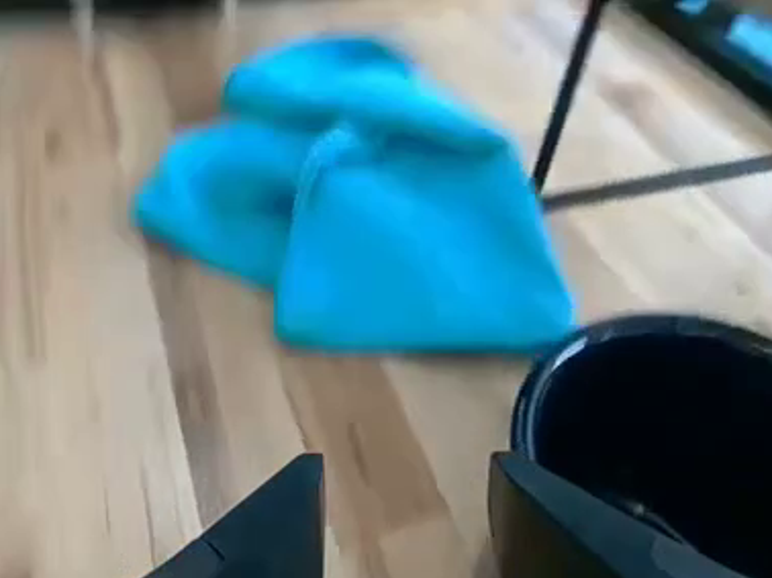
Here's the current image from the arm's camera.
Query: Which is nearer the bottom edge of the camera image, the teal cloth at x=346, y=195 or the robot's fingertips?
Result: The robot's fingertips.
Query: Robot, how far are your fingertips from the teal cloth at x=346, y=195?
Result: Roughly 0.231 meters.
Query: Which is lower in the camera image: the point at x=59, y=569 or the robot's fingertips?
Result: The point at x=59, y=569.
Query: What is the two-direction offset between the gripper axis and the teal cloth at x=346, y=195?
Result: Left: 0.014 meters / up: 0.022 meters.
